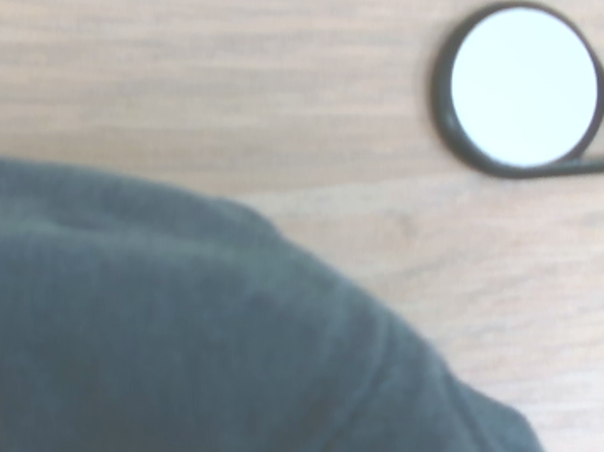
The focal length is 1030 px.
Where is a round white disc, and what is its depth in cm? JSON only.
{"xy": [524, 79], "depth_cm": 19.8}
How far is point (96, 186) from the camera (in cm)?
17.8
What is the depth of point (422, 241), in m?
0.20
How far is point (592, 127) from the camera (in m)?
0.20
